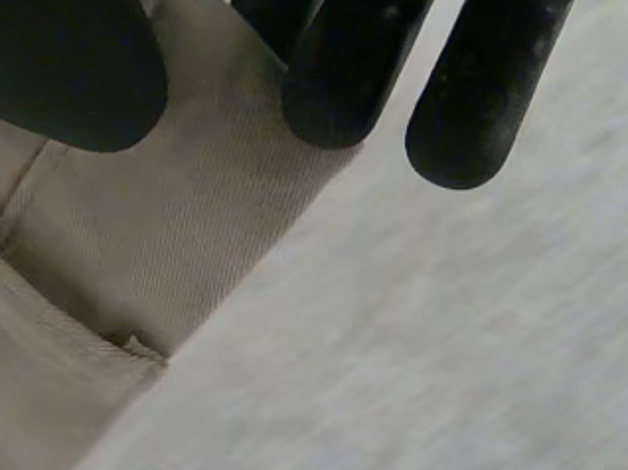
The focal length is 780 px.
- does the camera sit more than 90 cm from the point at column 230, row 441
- no
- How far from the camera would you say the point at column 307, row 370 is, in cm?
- about 59.7 cm
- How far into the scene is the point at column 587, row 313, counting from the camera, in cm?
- about 60.1 cm
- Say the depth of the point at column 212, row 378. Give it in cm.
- about 59.7 cm
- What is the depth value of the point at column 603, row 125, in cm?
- about 61.0 cm
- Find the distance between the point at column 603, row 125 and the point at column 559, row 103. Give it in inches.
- about 1.4 in
